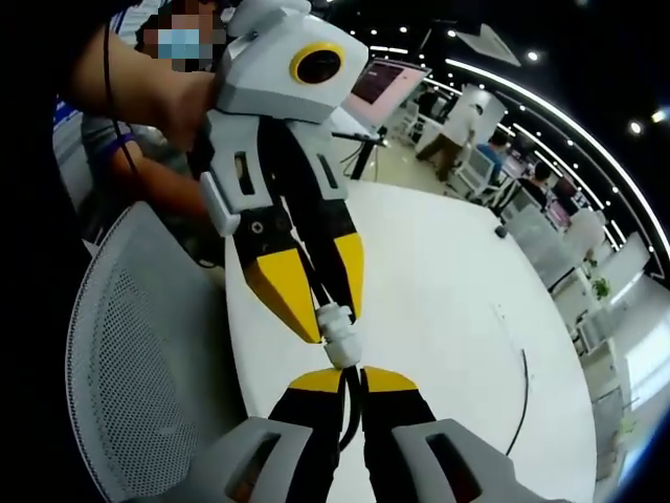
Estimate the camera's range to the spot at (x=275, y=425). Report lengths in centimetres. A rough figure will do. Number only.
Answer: 5
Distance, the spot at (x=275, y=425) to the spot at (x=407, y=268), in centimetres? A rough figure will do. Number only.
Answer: 43
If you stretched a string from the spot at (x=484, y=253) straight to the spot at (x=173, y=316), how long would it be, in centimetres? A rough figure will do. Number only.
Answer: 81
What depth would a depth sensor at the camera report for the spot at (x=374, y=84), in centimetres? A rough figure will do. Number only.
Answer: 51
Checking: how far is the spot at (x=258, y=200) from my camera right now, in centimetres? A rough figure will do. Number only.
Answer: 9
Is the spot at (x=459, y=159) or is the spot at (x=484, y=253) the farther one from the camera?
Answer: spot at (x=459, y=159)
